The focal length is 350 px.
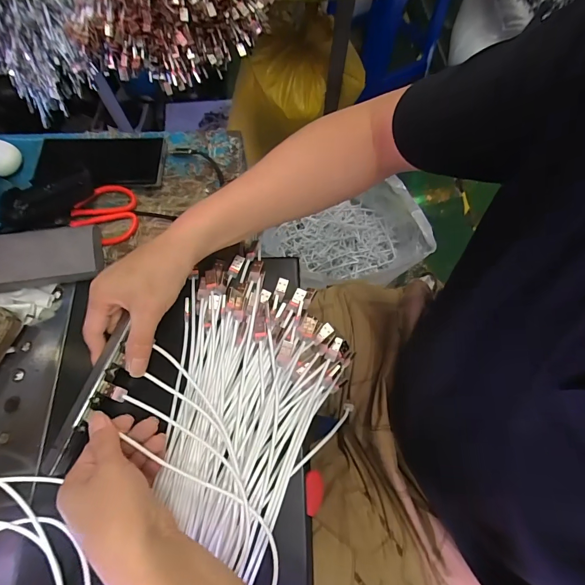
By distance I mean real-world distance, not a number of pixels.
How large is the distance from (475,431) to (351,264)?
54.6 cm

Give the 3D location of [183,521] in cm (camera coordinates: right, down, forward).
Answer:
(-9.8, 20.3, 32.5)

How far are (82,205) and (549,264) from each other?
1.545 feet

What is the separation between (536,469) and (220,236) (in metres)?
0.322

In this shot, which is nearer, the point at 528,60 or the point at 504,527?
the point at 528,60

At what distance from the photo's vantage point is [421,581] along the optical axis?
448mm

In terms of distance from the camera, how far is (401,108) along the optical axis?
0.325 meters

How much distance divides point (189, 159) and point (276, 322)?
248 mm

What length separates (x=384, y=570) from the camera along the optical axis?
0.439m

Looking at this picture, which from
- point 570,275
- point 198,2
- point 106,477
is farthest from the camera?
point 198,2

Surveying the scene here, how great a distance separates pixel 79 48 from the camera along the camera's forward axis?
0.559 meters

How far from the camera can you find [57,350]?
0.388 meters

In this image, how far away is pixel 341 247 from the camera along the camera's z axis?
2.812ft

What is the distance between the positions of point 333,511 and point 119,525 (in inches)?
11.66

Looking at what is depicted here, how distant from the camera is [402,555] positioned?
45.2 centimetres

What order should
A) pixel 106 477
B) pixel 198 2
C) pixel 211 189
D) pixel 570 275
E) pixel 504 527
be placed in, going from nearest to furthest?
pixel 570 275 < pixel 106 477 < pixel 504 527 < pixel 211 189 < pixel 198 2

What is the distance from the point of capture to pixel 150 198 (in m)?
0.436

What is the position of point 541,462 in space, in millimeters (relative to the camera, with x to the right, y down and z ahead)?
(178, 121, 266)

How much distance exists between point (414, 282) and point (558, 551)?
34.4 centimetres

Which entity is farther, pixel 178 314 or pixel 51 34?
pixel 51 34

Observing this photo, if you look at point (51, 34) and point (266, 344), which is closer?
point (266, 344)

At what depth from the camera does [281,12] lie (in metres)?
0.898

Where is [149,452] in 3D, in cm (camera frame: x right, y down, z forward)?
(-12.8, 14.2, 32.2)
